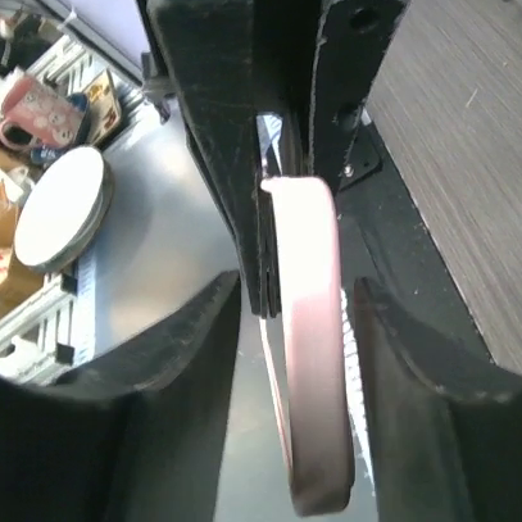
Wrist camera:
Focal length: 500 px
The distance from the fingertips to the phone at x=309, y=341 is 4.9 cm.
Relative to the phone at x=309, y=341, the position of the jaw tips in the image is higher.
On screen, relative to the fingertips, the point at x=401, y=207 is higher.
